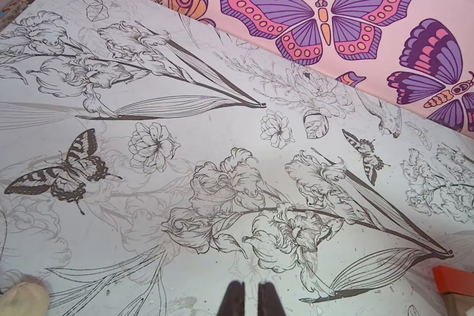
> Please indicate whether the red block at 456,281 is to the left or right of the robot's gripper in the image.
Right
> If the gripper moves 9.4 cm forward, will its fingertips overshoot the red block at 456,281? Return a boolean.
False
